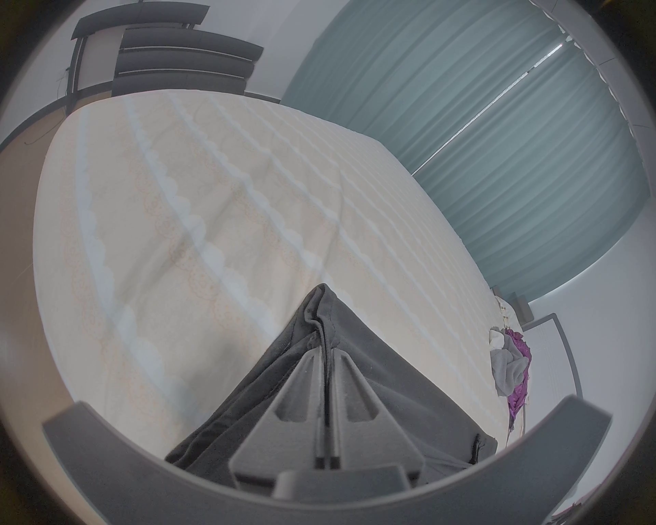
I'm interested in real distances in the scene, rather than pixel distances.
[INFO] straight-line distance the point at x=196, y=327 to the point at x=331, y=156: 39.2cm.
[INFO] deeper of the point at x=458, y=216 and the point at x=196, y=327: The point at x=458, y=216.
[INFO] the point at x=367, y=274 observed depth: 22.0cm.
